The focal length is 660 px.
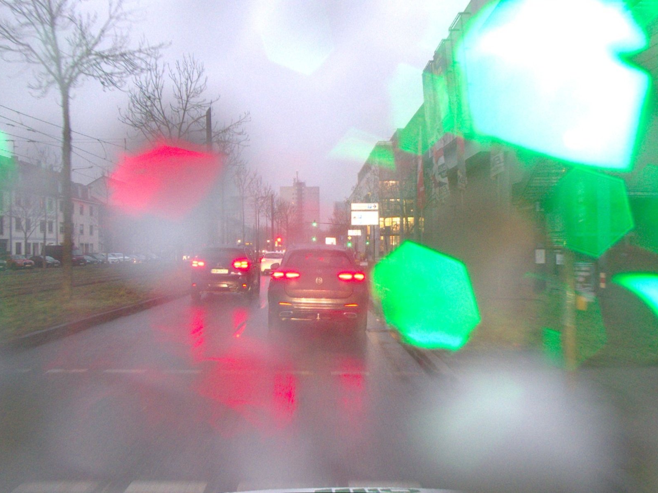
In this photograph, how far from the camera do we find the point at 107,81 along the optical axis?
56.8 ft

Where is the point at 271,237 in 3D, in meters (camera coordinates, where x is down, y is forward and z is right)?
(-0.15, 11.50, -0.99)

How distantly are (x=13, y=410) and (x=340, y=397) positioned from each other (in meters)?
5.94

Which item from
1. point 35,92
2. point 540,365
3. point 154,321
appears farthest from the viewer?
point 35,92

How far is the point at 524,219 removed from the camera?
164 feet

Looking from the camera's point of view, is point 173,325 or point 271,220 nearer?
point 271,220

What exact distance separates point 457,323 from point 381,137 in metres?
36.5

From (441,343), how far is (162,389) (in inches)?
195

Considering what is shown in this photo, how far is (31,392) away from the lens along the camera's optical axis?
7.06 metres

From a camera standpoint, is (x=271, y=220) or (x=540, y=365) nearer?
(x=540, y=365)

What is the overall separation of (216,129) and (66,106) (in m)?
14.4

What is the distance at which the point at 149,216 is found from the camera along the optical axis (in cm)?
6757

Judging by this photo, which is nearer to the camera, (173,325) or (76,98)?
(173,325)

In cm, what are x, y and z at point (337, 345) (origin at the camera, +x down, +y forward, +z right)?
(162, 1137, 14)

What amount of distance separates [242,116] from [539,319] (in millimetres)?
19501

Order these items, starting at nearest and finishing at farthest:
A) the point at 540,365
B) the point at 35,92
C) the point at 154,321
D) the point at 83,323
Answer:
the point at 540,365, the point at 83,323, the point at 154,321, the point at 35,92

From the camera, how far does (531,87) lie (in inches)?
244

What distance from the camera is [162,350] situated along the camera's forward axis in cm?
998

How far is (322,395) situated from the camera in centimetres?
1131

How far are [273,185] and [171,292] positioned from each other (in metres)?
27.9

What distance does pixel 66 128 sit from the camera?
15622 millimetres

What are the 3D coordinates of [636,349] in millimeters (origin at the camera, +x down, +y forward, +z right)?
(1367, 9224, 4280)

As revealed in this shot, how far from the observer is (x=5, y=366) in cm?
865
